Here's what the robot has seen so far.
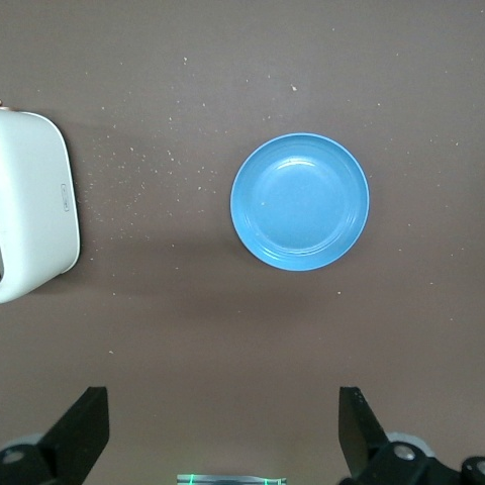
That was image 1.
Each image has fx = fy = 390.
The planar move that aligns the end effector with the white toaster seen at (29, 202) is 0.244m to the left and 0.088m up.
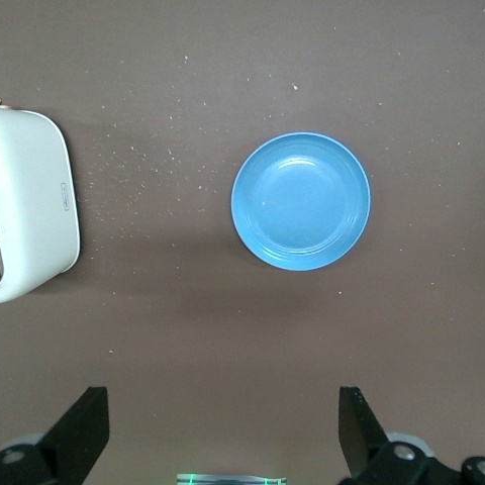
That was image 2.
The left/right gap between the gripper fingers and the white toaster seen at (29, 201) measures 0.243m to the left.
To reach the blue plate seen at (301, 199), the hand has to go right.
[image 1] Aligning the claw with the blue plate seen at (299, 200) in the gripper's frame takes 0.082m to the right and 0.094m up.
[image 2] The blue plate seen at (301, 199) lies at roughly 0.575m from the camera.
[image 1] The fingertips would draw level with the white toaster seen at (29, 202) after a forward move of 0.292m.
